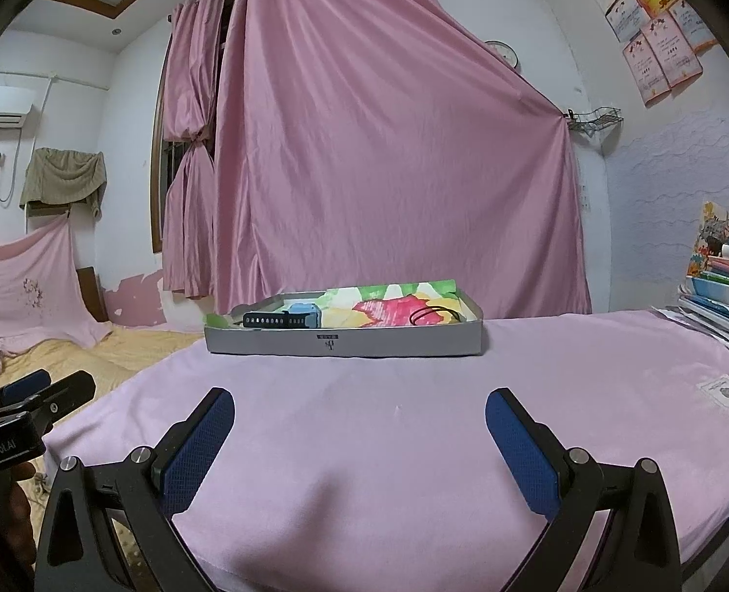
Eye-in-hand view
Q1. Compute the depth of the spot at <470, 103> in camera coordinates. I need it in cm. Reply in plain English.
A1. The spot at <470, 103> appears at a camera distance of 100.1 centimetres.

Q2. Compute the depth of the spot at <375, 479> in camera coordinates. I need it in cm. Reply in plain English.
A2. The spot at <375, 479> appears at a camera distance of 14.3 centimetres.

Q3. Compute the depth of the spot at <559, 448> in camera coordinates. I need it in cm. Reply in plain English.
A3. The spot at <559, 448> appears at a camera distance of 6.4 centimetres.

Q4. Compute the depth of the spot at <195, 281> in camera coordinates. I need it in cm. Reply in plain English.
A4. The spot at <195, 281> appears at a camera distance of 144.1 centimetres.

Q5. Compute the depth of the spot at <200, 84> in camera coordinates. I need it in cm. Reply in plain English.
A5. The spot at <200, 84> appears at a camera distance of 122.5 centimetres.

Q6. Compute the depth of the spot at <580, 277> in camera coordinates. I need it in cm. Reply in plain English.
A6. The spot at <580, 277> appears at a camera distance of 103.3 centimetres.

